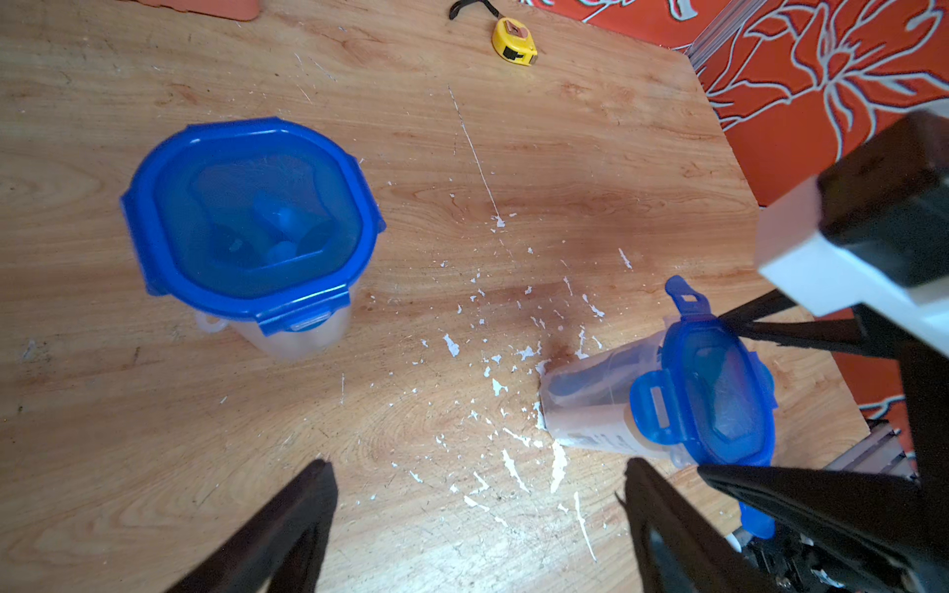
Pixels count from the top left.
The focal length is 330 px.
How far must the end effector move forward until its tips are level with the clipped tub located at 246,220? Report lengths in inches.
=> 2.6
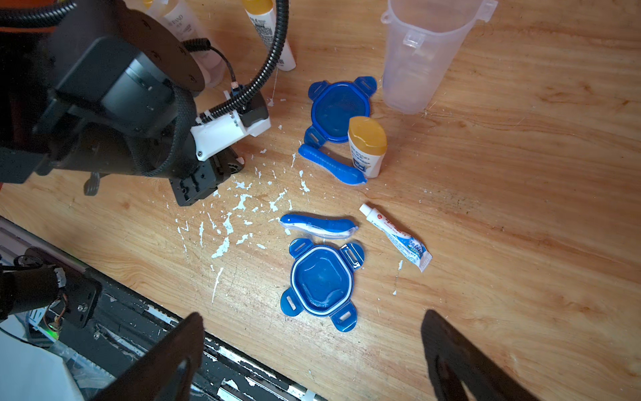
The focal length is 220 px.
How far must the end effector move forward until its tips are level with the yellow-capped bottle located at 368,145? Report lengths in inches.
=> 5.4
